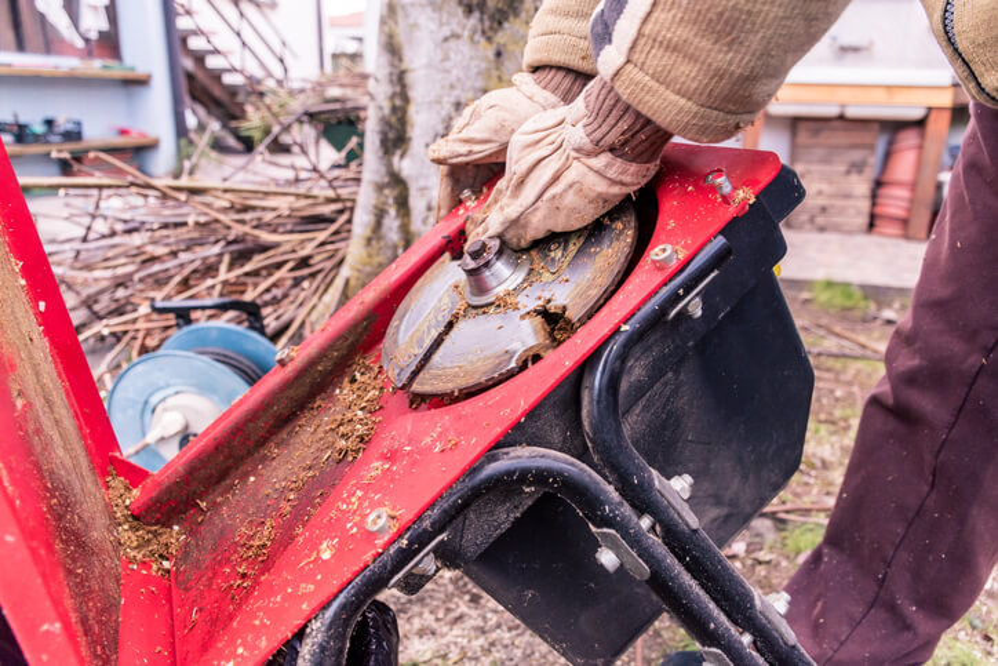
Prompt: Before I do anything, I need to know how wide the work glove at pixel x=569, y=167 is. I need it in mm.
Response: Maybe 100 mm.

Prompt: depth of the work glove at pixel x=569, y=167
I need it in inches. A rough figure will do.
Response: Around 33 in.

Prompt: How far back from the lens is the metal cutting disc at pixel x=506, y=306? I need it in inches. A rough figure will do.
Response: About 34 in.

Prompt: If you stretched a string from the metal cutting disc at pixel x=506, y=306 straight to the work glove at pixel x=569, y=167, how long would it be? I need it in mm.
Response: Straight line: 130 mm.

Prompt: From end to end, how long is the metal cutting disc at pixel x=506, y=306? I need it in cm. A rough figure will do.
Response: Best guess, 25 cm.

